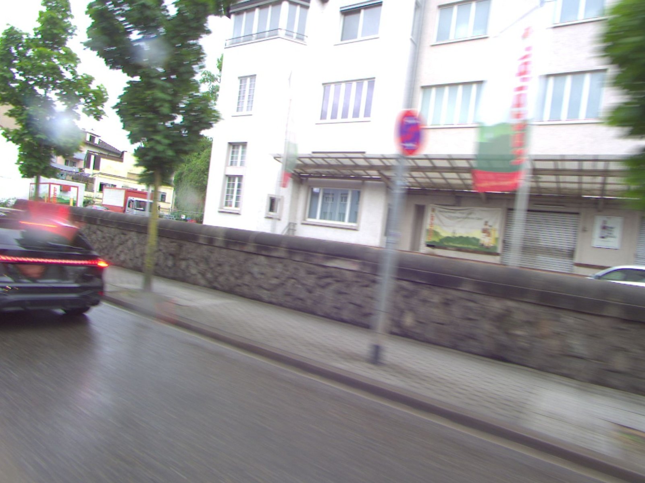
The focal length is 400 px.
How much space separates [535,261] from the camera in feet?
57.0

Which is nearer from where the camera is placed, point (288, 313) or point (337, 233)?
point (288, 313)

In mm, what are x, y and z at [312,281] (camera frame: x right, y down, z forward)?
(-193, 792, 8035)

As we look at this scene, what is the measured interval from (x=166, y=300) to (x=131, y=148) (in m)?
2.97

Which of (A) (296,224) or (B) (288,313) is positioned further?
(A) (296,224)

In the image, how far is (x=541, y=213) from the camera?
57.1ft

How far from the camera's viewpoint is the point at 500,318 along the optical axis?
19.4ft

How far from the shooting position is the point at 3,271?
15.9 feet

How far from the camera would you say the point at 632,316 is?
4.98 metres

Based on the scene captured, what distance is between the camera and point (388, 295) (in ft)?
16.9

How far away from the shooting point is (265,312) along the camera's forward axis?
7.85m

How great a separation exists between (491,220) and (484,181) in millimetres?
11771

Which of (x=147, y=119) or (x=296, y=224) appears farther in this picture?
(x=296, y=224)

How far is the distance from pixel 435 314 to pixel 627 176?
3373mm

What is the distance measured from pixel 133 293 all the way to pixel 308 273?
11.5 feet

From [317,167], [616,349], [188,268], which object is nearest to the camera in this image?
[616,349]

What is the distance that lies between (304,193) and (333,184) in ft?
6.28

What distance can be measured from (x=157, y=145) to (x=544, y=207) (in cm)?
1591

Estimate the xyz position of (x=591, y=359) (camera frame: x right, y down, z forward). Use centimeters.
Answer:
(371, 157, 521)

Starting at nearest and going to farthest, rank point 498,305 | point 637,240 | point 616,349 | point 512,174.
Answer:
point 616,349 → point 498,305 → point 512,174 → point 637,240

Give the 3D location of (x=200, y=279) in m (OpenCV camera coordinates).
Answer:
(-3.01, 0.91, 10.12)

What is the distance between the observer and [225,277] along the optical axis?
960 centimetres

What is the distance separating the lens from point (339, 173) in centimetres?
2031
